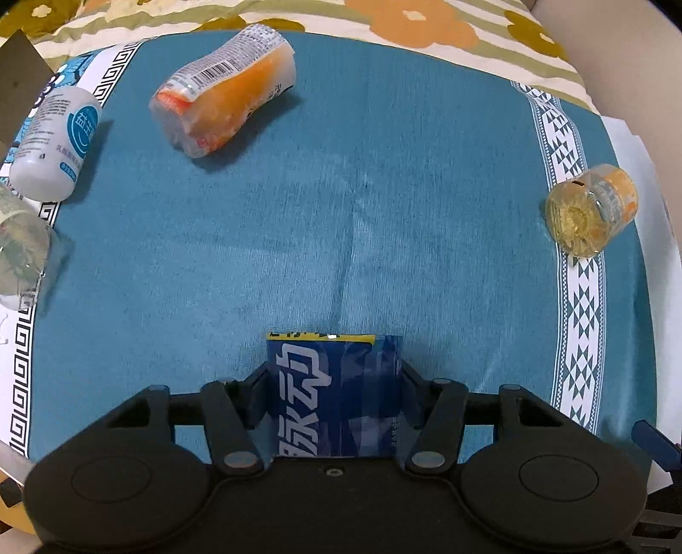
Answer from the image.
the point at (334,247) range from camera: 18 cm
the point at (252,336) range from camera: 17 cm
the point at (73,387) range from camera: 15 cm
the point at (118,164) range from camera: 18 cm
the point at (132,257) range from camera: 17 cm
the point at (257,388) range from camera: 12 cm
